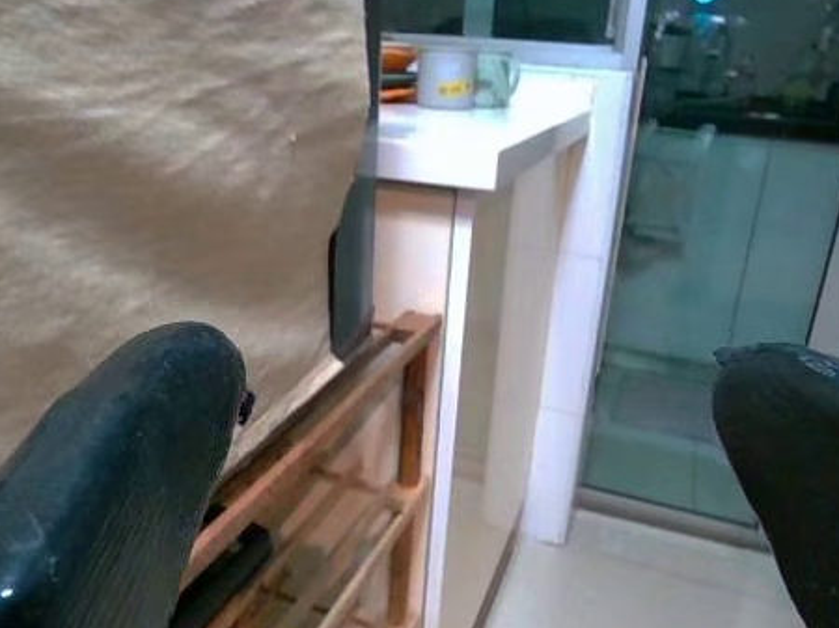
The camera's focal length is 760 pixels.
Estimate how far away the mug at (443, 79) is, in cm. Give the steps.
Real span ≈ 7.5 cm
Endpoints: (418, 79), (474, 79)
Span in the image = 474 - 418 = 56 px
Distance = focal length * real span / span in the image = 760 * 7.5 / 56 = 101.8 cm
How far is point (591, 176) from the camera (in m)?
1.13
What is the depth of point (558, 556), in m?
1.29
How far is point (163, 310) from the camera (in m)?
0.35
